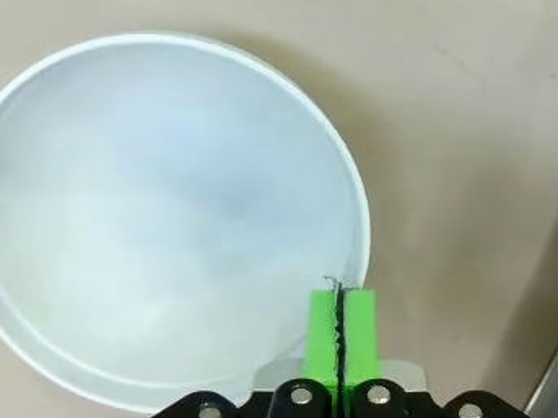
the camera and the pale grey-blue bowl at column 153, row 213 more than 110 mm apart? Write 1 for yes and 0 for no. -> 1
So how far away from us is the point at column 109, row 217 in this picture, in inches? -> ~7.3 in
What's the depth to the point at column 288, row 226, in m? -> ~0.178 m
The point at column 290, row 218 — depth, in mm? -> ~177 mm
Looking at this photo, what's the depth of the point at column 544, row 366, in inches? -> ~7.7 in
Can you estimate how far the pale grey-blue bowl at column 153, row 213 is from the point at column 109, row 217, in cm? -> ~1.5 cm
